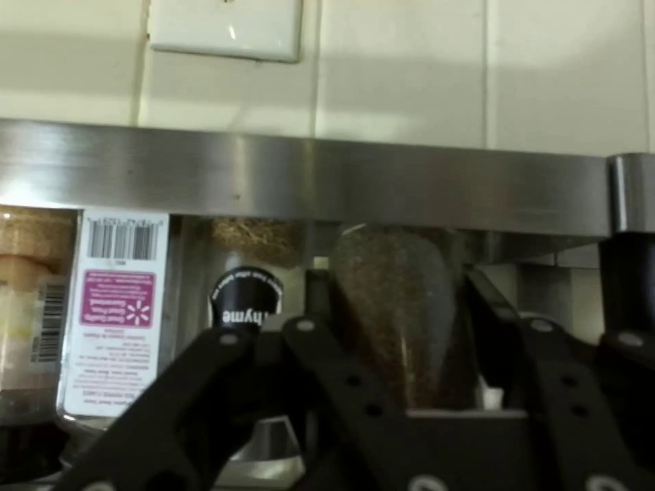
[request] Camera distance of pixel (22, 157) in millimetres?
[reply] About 136 mm from the camera.
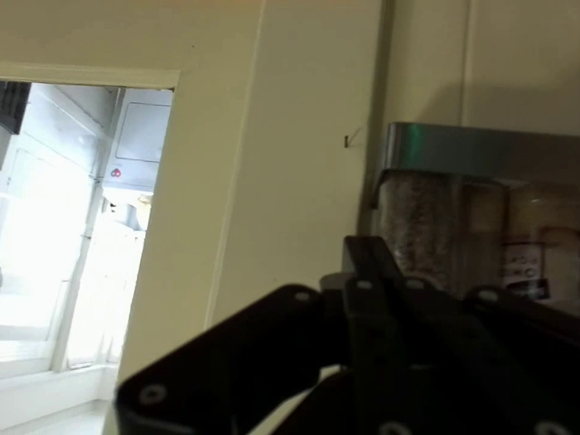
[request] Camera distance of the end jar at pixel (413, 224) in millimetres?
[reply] About 236 mm from the camera.
